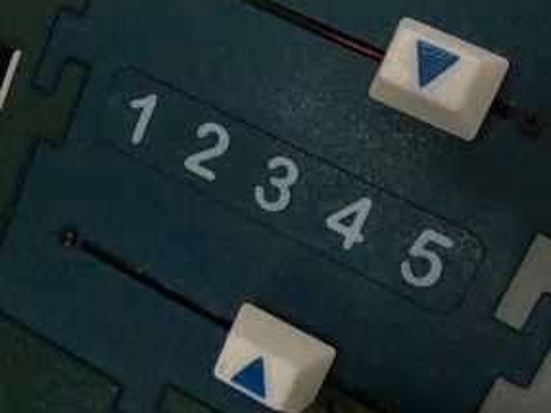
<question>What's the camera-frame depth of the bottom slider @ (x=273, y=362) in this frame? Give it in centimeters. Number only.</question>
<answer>13.9</answer>
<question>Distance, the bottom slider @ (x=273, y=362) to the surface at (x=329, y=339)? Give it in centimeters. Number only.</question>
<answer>1.4</answer>
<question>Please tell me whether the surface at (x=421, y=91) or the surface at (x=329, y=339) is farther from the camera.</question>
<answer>surface at (x=329, y=339)</answer>
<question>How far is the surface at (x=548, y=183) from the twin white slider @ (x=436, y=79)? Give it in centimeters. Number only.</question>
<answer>2.8</answer>
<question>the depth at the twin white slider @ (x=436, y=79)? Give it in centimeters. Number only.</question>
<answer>12.7</answer>
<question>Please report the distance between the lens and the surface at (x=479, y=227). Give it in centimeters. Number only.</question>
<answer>14.0</answer>
